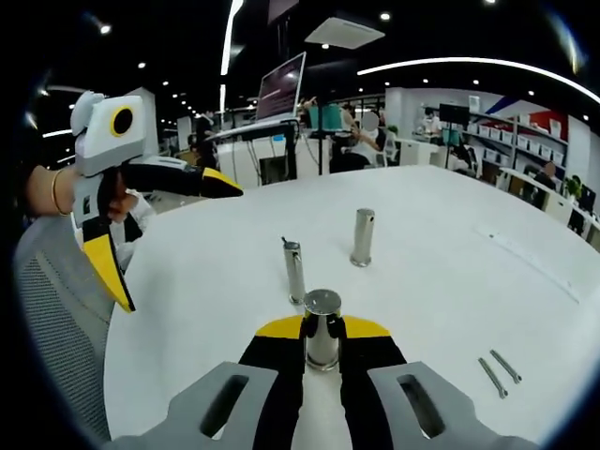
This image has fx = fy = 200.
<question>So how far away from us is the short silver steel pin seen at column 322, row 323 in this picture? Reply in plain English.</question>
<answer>Looks like 3.9 inches.</answer>
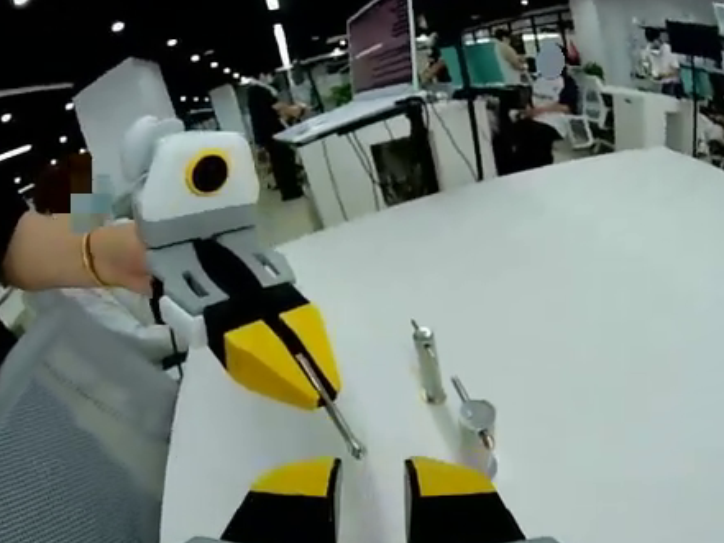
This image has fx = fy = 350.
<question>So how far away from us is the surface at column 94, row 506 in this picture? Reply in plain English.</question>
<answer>Looks like 6.5 inches.</answer>
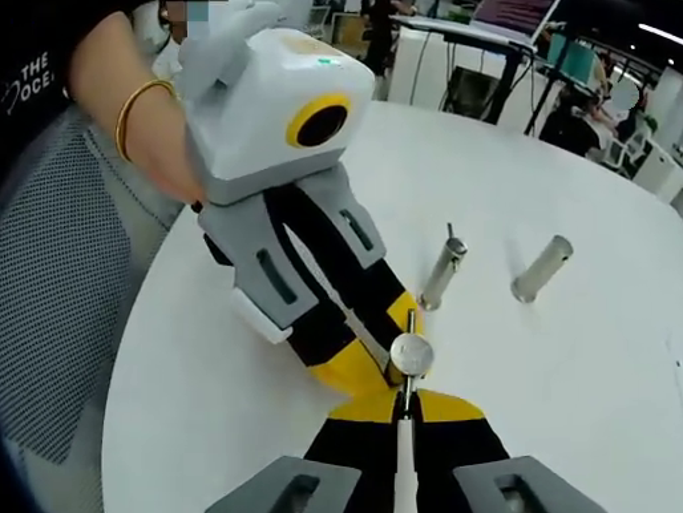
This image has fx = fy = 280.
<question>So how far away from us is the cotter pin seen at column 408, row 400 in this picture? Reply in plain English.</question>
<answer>Looks like 4.3 inches.</answer>
